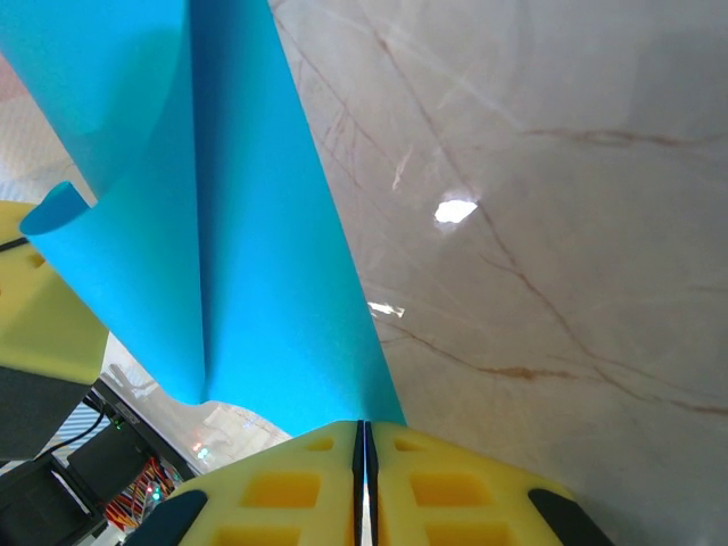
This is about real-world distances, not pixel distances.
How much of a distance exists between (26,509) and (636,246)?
19.74 inches

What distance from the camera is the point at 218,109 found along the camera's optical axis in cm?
6.6

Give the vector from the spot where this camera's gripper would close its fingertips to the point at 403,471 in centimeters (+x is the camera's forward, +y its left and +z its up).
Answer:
(-2.5, -0.5, 0.5)

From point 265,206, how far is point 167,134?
2.3 centimetres

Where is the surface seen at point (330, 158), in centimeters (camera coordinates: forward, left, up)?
(5.7, 0.4, 1.5)

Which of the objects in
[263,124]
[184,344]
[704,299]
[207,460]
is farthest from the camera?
[207,460]

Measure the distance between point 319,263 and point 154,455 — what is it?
448 millimetres

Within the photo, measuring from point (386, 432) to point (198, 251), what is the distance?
5.4cm

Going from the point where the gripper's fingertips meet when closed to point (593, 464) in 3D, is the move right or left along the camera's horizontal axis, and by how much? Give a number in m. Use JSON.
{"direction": "right", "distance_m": 0.029}

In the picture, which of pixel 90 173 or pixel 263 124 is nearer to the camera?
pixel 263 124

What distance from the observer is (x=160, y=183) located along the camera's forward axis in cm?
8.3

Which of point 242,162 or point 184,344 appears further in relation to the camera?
point 184,344

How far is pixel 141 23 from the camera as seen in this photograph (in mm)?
67

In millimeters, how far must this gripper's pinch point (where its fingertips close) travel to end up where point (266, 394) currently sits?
41

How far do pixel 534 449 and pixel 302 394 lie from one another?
2.32 inches

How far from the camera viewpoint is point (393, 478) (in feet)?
0.215

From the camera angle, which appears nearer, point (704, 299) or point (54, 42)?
point (704, 299)

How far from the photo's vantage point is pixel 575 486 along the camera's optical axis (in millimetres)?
62

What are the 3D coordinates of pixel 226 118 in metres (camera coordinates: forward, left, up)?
(0.065, 0.019, 0.023)

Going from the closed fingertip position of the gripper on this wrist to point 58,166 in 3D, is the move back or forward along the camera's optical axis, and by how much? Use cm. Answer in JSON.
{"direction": "forward", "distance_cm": 4.8}

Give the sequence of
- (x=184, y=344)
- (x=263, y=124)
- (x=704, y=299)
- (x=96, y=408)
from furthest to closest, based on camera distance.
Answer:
(x=96, y=408), (x=184, y=344), (x=263, y=124), (x=704, y=299)

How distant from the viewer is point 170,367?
124 mm

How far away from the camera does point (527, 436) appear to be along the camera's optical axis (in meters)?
0.063

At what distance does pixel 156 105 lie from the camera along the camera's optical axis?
0.078 metres

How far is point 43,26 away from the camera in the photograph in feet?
0.290

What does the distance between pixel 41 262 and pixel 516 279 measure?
11.1 cm

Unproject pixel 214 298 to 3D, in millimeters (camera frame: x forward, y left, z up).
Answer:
(104, 33, -6)
